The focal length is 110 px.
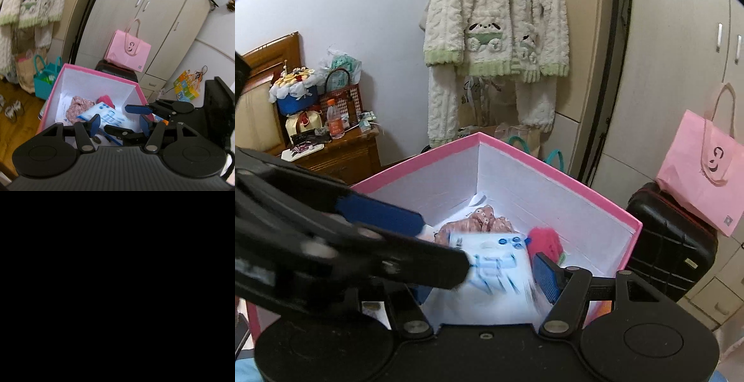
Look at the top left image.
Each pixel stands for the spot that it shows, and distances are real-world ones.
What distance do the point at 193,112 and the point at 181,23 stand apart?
1.038m

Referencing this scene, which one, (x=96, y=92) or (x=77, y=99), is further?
(x=96, y=92)

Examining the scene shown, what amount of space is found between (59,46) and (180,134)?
113.3 centimetres

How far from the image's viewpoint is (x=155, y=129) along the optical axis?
0.086 metres

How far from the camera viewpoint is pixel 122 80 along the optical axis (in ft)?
0.943

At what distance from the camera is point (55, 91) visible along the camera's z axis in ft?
0.582

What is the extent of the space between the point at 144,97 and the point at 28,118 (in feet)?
3.190

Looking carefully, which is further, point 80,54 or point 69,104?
point 80,54

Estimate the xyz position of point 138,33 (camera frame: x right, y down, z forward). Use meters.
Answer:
(0.168, -0.483, 0.825)

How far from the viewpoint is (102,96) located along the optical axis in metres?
0.291

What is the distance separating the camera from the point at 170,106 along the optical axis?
182mm

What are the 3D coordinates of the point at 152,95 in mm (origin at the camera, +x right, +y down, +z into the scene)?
(420, 57, 1322)

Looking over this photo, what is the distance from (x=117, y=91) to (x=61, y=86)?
153 mm

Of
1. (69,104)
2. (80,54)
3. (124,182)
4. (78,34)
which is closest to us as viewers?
(124,182)

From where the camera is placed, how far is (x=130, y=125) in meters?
0.229

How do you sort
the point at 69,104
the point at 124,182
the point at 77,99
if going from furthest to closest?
1. the point at 69,104
2. the point at 77,99
3. the point at 124,182

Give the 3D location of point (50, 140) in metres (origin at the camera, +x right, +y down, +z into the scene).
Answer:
(-0.047, 0.034, 0.059)

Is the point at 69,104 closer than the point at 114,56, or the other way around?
the point at 69,104

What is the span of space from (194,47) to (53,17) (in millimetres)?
1374

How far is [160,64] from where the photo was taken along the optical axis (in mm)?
1060

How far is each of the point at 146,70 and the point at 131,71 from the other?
23.7cm

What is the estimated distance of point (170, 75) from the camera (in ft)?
3.896

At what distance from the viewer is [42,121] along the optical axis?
0.380 ft
